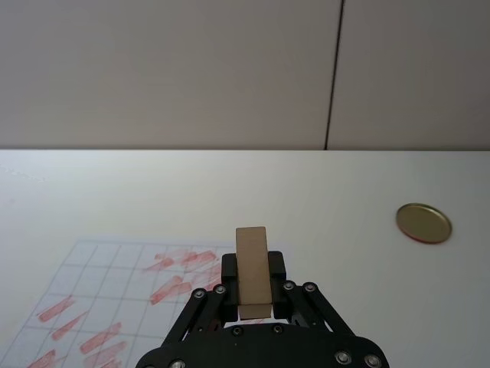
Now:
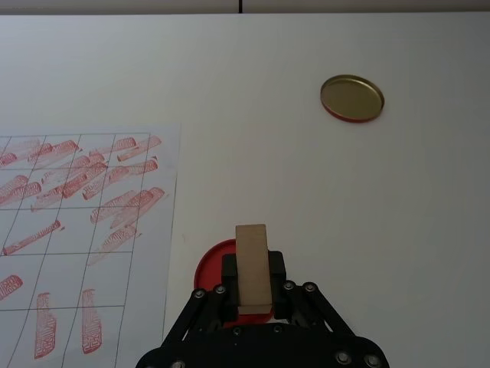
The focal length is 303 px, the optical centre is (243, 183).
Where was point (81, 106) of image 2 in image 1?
[214, 225]
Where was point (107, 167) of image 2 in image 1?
hidden
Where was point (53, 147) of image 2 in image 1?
[198, 255]
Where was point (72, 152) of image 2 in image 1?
[211, 259]
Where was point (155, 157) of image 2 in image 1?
hidden
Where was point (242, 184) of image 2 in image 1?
[341, 292]
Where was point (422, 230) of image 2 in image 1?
out of view
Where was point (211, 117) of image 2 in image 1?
[311, 236]
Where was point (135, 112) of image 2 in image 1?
hidden
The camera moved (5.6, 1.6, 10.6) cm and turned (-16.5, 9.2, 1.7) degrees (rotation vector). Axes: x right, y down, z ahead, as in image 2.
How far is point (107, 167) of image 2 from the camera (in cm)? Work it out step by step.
Match in image 1: hidden, so can't triangulate
Depth ≈ 26.7 cm
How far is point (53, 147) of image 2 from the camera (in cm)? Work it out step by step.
Match in image 1: (198, 255)
Lens distortion: small
Corrected for the turn = (198, 255) rotated by (16.5, -9.2, -1.7) degrees = (149, 169)
Disparity in x = 149 - 53 = 96 px
Pixels from centre = 149 - 243 = -94 px
Depth = (focal length · move right - pixels from centre · move ahead) / disparity = (303 · 5.6 - (-94) · 10.6) / 96 = (1696.8 - (-996.4)) / 96 = 2693.2 / 96 = 28.1 cm
